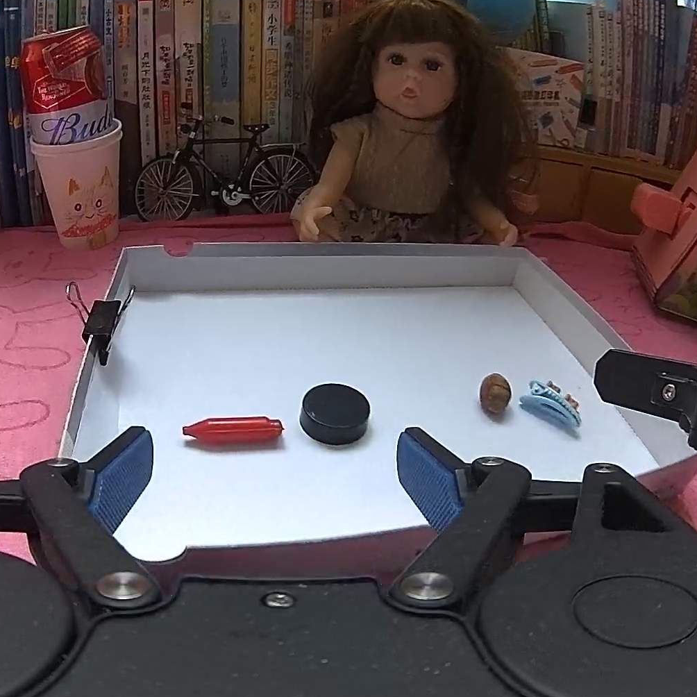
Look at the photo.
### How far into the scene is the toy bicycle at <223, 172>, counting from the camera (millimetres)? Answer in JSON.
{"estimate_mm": 475}

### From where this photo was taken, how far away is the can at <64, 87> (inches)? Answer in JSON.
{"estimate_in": 13.2}

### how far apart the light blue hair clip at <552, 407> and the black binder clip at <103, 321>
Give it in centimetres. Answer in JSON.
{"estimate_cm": 24.6}

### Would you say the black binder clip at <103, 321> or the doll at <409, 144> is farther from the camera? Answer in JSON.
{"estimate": "doll"}

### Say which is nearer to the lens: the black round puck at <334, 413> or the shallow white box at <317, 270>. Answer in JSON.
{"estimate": "black round puck"}

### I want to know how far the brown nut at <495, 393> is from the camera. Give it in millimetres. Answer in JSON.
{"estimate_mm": 260}

